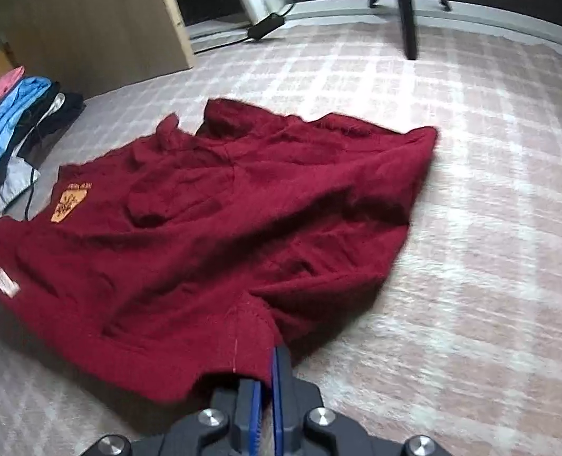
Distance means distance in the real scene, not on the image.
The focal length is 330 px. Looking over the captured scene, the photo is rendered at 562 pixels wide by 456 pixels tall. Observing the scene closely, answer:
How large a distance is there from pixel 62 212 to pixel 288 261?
28.9cm

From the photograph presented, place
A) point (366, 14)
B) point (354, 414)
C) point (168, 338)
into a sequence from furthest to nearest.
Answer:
point (366, 14) → point (168, 338) → point (354, 414)

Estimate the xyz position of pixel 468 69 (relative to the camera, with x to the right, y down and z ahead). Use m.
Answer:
(0.212, -0.186, 0.294)

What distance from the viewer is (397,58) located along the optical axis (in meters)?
0.329

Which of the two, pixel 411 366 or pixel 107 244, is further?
pixel 107 244

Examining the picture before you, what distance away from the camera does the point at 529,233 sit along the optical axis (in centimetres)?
17.8

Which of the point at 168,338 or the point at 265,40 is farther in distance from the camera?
the point at 265,40

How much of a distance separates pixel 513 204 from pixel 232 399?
22.7 centimetres

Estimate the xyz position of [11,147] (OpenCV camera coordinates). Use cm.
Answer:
(-45.2, -15.6, 40.0)

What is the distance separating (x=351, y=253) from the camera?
0.184 m

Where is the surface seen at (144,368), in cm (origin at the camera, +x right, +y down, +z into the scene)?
(-7.9, 8.0, 16.3)

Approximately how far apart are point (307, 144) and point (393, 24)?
31.2 cm

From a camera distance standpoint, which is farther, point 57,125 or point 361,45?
point 57,125

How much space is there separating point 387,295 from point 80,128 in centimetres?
59.2

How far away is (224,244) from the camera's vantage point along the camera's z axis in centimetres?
19.4

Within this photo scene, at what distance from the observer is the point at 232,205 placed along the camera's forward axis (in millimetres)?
222

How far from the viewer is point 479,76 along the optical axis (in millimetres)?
283

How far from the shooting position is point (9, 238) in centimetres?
26.6

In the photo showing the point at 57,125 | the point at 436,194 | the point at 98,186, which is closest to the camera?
the point at 436,194

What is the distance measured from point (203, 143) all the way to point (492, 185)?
248 mm

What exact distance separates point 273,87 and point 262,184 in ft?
0.583

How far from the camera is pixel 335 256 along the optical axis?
185mm

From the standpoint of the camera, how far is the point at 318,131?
259 millimetres
